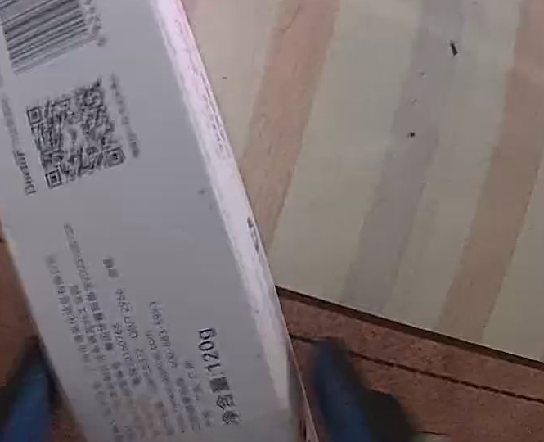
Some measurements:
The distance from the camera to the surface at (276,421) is 10.4 centimeters.
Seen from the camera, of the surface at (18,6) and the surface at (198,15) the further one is the surface at (198,15).
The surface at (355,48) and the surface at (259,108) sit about 3.9 centimeters from each other.
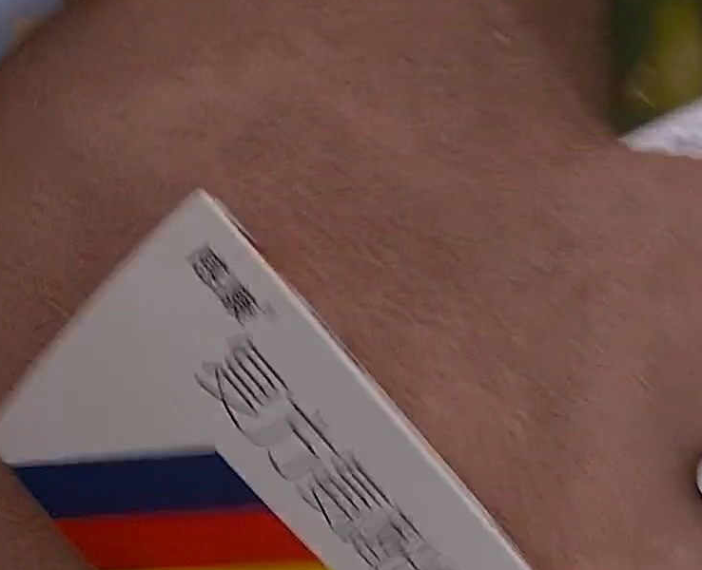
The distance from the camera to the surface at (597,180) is 15.8 centimeters.
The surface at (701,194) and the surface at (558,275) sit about 5.8 centimeters from each other.
